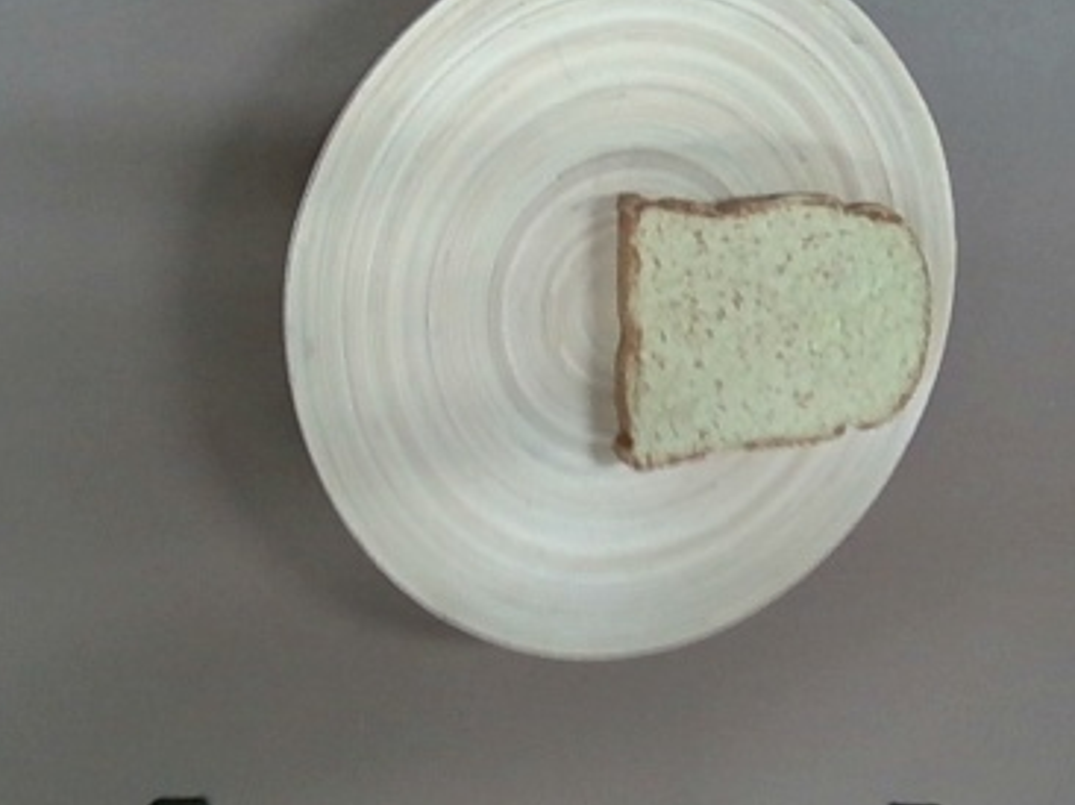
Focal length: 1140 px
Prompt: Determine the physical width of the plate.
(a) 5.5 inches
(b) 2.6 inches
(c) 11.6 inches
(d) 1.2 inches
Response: (c)

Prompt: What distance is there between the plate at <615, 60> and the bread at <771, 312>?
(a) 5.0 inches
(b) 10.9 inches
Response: (a)

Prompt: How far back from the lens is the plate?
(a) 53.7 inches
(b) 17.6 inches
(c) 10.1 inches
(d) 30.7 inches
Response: (b)

